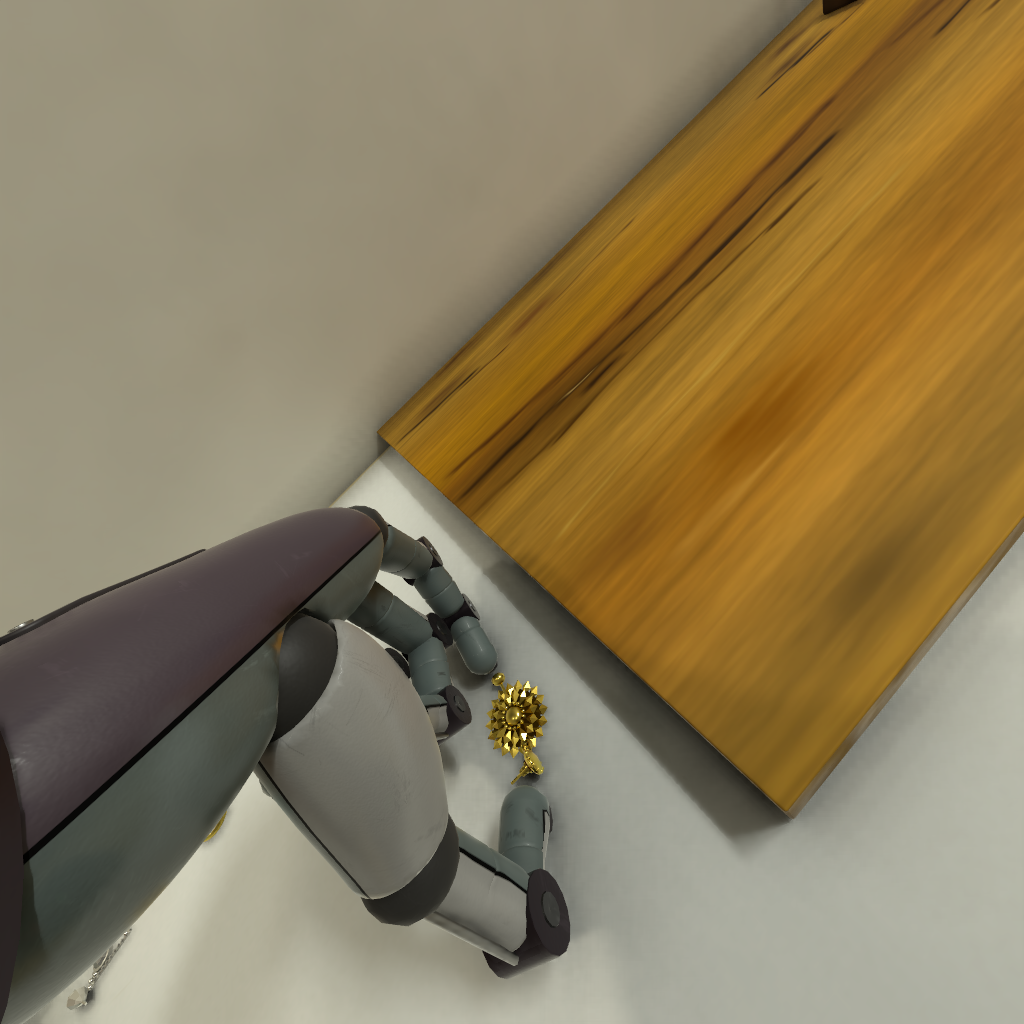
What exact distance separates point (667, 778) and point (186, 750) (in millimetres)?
127

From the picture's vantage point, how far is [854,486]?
13.3 centimetres

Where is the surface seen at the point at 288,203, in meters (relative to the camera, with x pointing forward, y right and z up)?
(0.282, -0.148, 0.204)

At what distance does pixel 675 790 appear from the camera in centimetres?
12.7

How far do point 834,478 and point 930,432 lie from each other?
0.093 ft

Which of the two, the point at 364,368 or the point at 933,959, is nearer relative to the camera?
the point at 933,959

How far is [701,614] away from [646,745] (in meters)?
0.046

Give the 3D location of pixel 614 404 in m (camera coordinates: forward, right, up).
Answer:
(0.219, 0.052, 0.055)

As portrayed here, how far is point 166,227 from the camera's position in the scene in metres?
0.257

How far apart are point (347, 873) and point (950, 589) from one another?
151 mm

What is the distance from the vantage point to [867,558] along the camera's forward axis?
4.71 inches

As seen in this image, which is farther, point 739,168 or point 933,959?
point 739,168

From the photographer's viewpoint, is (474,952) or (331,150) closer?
(474,952)

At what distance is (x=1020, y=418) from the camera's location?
120mm

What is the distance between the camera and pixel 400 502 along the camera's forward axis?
31.2cm

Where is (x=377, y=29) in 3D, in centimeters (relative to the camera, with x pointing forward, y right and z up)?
(27.1, -8.5, 30.6)

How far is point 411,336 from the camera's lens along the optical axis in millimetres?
354

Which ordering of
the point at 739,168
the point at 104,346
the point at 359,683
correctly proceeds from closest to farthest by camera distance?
the point at 359,683 < the point at 104,346 < the point at 739,168

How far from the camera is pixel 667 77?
0.379 metres

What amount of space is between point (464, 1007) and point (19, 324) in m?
0.384

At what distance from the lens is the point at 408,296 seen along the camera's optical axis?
1.119 ft

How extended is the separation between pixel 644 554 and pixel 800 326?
0.404 feet

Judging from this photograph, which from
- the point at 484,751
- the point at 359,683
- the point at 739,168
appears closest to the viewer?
the point at 359,683
